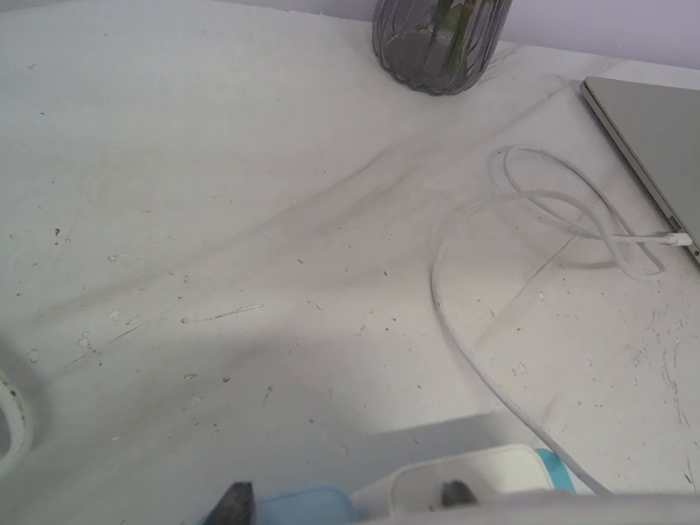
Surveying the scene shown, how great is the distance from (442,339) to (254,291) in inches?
4.15

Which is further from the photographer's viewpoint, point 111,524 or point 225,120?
point 225,120

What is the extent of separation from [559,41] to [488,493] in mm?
496

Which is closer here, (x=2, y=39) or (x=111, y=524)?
(x=111, y=524)

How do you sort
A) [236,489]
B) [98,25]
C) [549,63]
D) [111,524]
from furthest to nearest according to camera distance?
[549,63] → [98,25] → [111,524] → [236,489]

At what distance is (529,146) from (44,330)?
1.140 feet

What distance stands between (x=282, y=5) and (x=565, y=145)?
28.2 cm

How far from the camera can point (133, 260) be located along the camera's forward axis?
20.7 centimetres

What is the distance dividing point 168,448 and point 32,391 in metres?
0.059

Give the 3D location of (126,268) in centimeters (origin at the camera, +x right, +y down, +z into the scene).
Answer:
(-11.2, 0.3, 20.4)

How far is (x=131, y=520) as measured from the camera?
152 mm

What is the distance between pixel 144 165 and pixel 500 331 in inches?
8.98

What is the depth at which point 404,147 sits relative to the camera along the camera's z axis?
0.305m

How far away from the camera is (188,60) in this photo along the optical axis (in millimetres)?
302

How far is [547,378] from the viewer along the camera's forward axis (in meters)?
0.226

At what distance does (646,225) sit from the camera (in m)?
0.324

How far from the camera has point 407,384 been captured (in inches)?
8.09

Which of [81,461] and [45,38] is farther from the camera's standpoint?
[45,38]

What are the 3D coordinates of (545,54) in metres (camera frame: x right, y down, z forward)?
(0.213, -0.211, 0.446)

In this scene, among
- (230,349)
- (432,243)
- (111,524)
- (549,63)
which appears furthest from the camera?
(549,63)

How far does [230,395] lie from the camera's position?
0.184 metres

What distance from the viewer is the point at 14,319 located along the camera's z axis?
17.9 centimetres

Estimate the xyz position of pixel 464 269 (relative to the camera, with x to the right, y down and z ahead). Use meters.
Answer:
(0.073, 0.005, 0.255)
